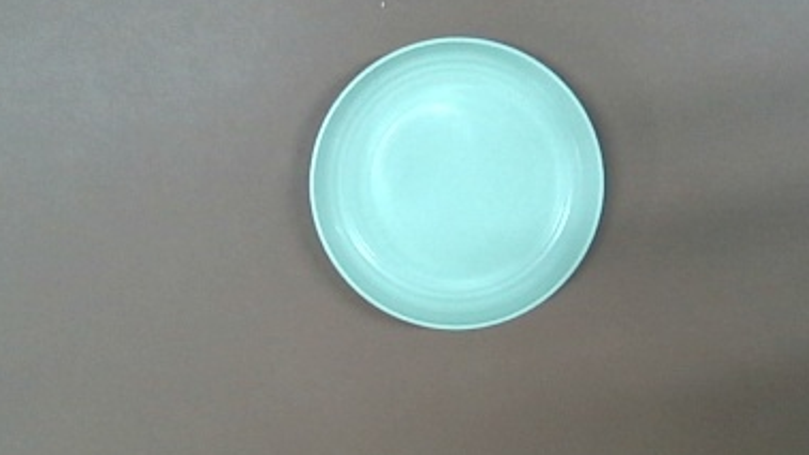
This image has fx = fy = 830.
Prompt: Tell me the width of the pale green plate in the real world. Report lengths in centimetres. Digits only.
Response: 18.8

